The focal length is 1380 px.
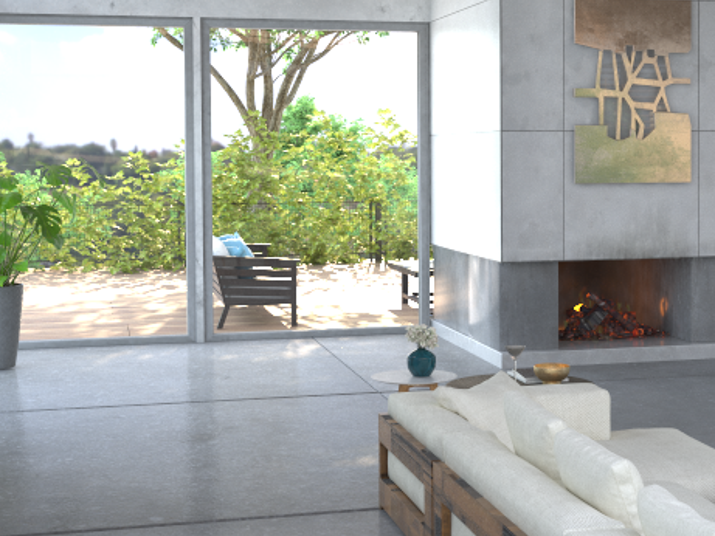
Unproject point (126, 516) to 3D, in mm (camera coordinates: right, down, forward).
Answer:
(-985, 1065, 6075)

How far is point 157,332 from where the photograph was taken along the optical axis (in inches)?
455

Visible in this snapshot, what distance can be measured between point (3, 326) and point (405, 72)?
3951 mm

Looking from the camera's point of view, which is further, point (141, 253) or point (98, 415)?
point (141, 253)

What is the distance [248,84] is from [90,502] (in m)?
5.81

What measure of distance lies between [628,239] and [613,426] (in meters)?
2.57

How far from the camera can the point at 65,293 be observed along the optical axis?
37.4ft

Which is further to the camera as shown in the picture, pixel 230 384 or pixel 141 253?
pixel 141 253

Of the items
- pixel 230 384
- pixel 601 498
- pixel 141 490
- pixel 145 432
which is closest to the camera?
pixel 601 498

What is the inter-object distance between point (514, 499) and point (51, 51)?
7.95 metres

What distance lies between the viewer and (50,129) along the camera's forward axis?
11.3 m

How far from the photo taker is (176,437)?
7.72 m

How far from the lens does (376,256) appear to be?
1185 centimetres

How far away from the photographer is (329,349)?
11.0 m

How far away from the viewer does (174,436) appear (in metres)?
7.76

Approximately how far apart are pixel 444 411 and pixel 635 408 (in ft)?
10.0

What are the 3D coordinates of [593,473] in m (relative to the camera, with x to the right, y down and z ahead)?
(0.69, 0.60, 4.02)

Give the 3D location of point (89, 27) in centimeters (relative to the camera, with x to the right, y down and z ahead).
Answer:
(-216, -195, 1125)

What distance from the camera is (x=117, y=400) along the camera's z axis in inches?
351

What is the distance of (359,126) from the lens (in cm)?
1173

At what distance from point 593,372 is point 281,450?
3102 mm

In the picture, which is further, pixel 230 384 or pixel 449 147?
pixel 449 147

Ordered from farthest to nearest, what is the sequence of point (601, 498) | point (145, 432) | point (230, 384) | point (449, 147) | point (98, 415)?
1. point (449, 147)
2. point (230, 384)
3. point (98, 415)
4. point (145, 432)
5. point (601, 498)
